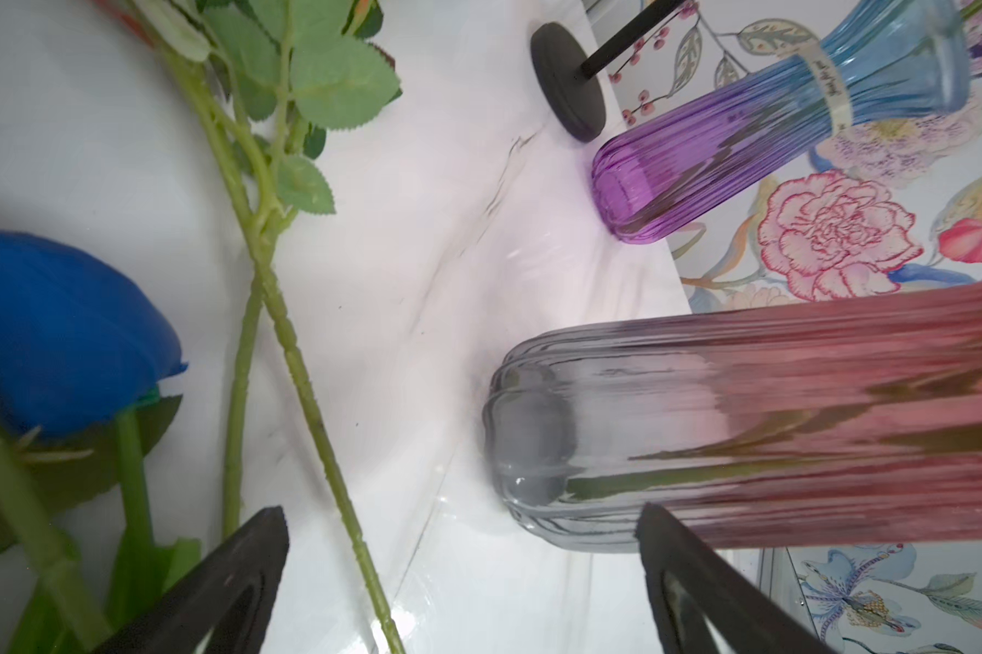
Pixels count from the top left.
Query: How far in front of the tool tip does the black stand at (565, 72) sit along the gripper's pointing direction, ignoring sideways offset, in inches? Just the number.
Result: 13.6
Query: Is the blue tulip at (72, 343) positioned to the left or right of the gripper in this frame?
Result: left
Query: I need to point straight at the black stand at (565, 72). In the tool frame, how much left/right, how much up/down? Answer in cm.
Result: right by 9.6; up by 12.7
